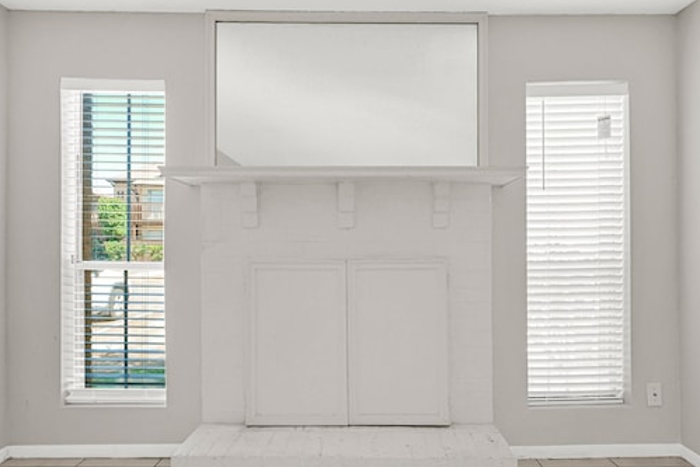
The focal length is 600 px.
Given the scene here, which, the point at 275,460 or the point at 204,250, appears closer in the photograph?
the point at 275,460

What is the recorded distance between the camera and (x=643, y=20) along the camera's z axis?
3372 mm

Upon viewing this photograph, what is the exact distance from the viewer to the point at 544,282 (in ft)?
11.3

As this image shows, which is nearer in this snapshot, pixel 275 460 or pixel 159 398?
pixel 275 460

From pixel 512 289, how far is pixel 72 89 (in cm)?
272

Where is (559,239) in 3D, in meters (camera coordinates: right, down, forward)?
(1.21, 0.03, 3.44)

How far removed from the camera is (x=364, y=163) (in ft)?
10.7

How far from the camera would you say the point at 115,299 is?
3488mm

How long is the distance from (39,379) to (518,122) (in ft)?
9.93

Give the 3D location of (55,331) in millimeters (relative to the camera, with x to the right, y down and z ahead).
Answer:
(-1641, 548, 3396)

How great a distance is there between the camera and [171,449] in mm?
3378

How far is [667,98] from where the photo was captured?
3.36 m

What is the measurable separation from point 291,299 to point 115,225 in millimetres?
1129

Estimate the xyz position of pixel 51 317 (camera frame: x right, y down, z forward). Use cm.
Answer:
(-166, 47, 340)

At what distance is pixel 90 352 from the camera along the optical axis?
11.4 ft

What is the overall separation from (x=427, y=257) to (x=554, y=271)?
788mm

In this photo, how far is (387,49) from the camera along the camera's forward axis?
3.31 metres

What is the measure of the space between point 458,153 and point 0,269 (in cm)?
257

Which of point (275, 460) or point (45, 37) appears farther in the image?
point (45, 37)

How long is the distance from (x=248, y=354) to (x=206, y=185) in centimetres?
94

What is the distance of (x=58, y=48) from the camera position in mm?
3403
